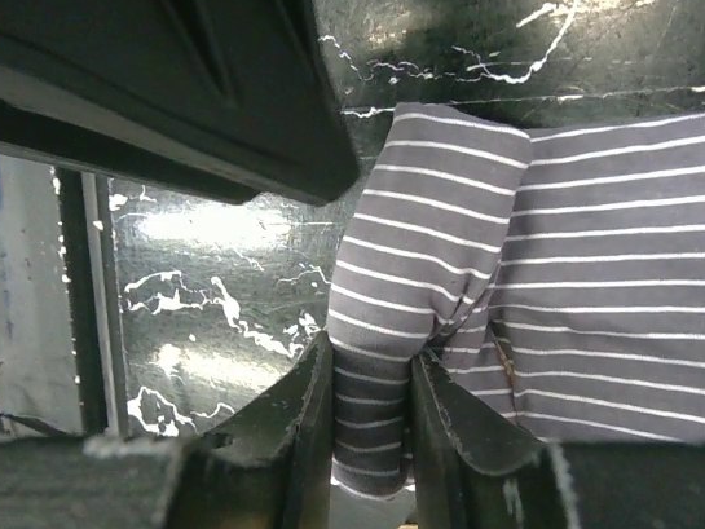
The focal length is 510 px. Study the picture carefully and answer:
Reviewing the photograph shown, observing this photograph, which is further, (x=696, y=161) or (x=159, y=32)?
(x=696, y=161)

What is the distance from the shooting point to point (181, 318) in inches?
9.20

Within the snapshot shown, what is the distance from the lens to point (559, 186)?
0.440 ft

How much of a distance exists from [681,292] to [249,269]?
0.151m

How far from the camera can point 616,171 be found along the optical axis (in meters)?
0.126

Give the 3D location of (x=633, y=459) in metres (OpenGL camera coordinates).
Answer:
(0.018, -0.013, -0.031)

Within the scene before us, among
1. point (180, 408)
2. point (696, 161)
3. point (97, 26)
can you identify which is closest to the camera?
point (97, 26)

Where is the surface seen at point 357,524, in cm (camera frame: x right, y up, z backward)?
(0.2, -10.1, -19.2)

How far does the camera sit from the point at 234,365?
0.219 m

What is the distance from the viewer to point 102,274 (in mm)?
272

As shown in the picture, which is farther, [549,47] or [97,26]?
[549,47]

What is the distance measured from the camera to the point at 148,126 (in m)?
0.078

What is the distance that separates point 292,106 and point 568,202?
79mm

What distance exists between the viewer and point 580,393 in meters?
0.134

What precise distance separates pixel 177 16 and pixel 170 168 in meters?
0.049

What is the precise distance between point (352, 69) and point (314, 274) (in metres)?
0.072

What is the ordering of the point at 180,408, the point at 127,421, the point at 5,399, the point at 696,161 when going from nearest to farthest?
the point at 696,161, the point at 180,408, the point at 127,421, the point at 5,399

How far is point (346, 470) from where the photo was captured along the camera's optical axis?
0.130m

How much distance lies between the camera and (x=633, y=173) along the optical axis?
124 millimetres

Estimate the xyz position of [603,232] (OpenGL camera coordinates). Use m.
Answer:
(0.066, 0.008, -0.129)

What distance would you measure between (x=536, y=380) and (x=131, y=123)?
119 mm

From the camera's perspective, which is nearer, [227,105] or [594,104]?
[227,105]

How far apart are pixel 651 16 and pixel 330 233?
113 millimetres
